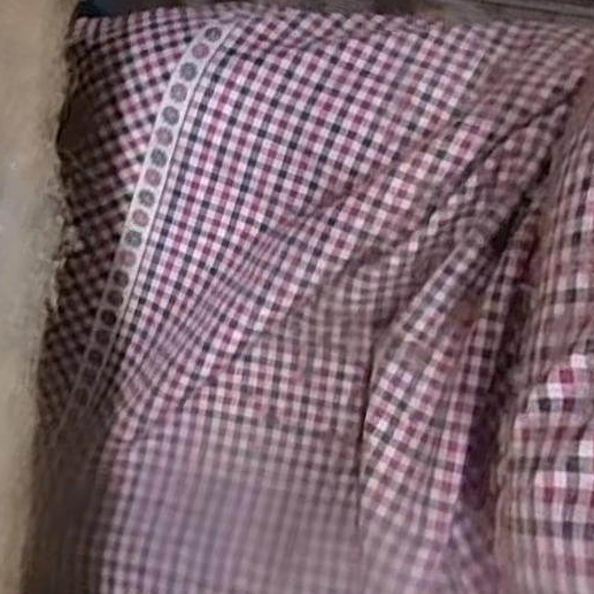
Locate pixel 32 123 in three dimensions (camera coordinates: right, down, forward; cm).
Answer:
(-9.5, -6.2, 30.9)

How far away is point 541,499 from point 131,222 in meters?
0.32

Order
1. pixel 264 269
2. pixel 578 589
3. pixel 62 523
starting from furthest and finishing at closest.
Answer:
pixel 62 523 > pixel 264 269 > pixel 578 589

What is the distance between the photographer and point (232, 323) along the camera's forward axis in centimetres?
48.6

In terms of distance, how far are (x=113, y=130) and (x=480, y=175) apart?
8.30 inches

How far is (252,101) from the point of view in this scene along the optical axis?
0.48 meters

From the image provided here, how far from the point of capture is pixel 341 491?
0.50 meters

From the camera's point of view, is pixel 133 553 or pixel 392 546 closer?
pixel 392 546

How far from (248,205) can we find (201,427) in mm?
137

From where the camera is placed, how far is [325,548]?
1.629 ft

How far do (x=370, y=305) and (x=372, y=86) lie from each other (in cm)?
12.2

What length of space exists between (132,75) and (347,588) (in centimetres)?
30.2

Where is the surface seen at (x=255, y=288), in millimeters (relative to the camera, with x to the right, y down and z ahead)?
(-23, -5, 483)

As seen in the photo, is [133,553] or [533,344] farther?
[133,553]

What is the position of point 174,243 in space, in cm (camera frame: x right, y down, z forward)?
(-7.4, -3.3, 52.6)

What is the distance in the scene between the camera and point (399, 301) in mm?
503

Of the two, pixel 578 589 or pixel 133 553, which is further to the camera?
pixel 133 553

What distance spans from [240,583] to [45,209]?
0.28 m

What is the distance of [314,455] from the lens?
0.52 meters

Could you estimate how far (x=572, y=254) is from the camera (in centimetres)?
28.7

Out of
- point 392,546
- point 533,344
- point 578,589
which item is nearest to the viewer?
point 578,589

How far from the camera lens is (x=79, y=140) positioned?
50.8cm

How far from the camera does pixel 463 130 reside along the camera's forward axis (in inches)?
17.65
